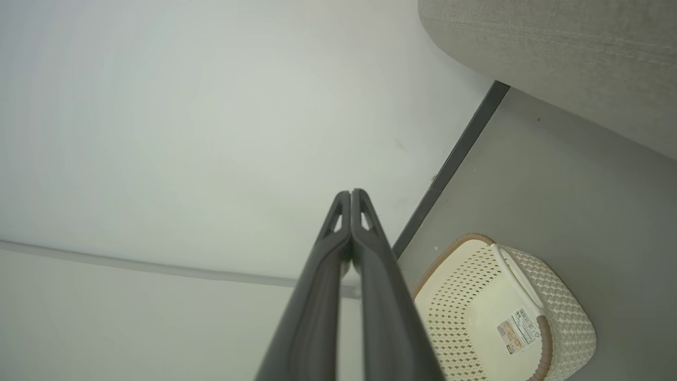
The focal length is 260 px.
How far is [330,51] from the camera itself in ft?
1.666

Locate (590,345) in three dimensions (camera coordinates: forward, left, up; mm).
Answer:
(326, -343, -218)

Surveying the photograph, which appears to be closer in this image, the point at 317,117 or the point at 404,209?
the point at 317,117

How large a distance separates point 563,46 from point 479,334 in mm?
530

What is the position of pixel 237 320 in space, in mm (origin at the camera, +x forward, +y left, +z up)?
(720, 282, -383)

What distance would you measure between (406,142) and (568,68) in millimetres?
461

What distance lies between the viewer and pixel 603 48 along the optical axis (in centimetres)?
15.0

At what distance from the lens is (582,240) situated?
38.1cm

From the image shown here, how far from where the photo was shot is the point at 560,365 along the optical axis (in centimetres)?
29.7

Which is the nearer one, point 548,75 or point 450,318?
point 548,75

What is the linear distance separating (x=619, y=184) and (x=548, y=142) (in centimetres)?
13.8

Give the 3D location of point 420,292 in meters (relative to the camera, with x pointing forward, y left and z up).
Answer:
(0.537, -0.174, -0.225)

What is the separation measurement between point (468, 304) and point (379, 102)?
48.3 centimetres

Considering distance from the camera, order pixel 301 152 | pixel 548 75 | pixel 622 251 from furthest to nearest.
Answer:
pixel 301 152 → pixel 622 251 → pixel 548 75

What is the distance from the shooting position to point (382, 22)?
0.483 metres

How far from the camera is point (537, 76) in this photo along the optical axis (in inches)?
9.76

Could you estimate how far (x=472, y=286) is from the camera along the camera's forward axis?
53.1cm

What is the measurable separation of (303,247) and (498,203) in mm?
582

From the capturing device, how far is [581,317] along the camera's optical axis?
323 mm

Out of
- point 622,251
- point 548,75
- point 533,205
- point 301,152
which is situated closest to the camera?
point 548,75

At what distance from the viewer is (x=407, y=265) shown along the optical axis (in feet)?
2.731

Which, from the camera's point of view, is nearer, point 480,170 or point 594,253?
point 594,253

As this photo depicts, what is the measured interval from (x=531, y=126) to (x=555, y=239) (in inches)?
8.82
